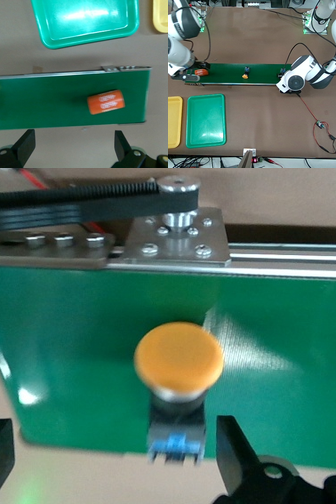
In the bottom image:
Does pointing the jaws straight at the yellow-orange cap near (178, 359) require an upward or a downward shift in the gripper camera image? up
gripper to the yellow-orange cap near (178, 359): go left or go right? right
